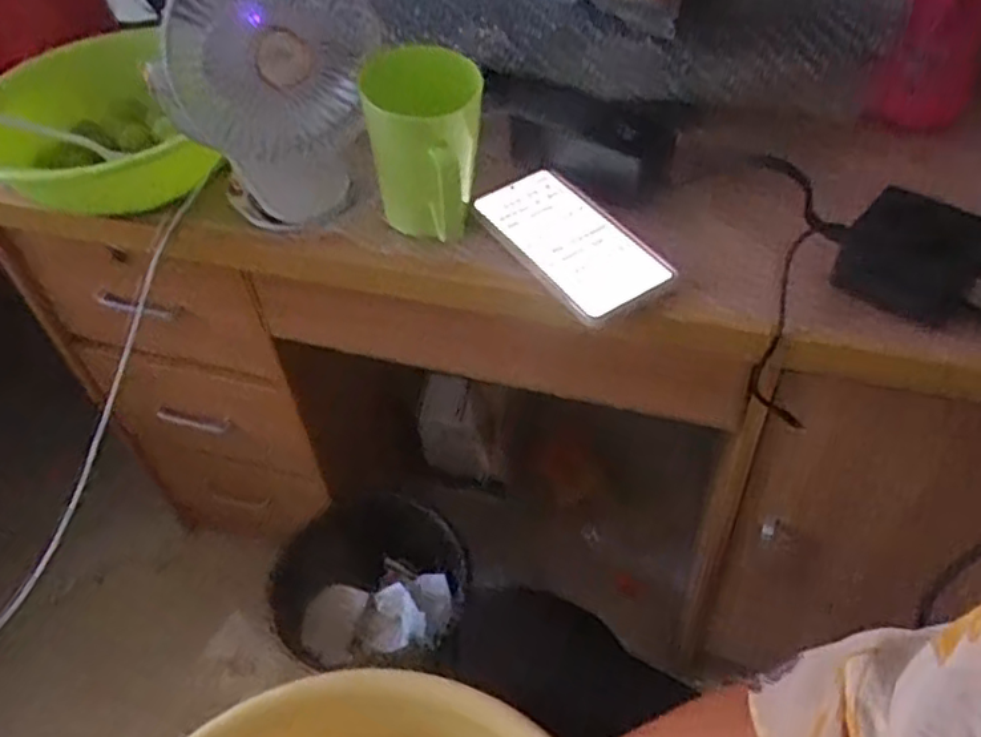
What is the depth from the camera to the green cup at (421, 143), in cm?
58.9
